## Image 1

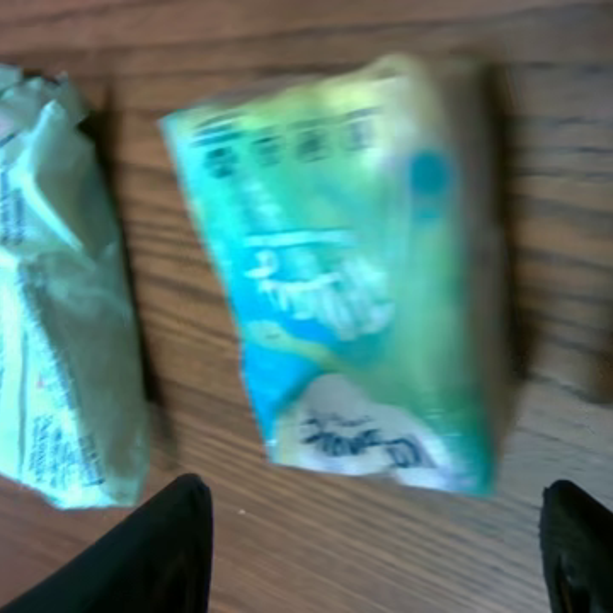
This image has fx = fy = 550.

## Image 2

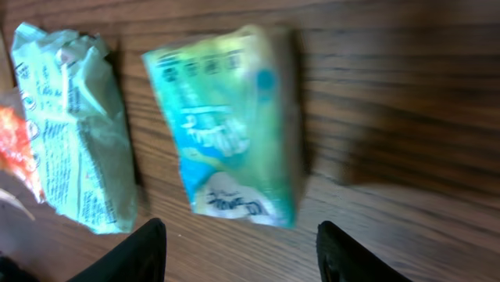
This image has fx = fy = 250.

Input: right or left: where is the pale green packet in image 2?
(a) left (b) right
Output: a
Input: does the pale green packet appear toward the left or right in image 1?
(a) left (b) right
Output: a
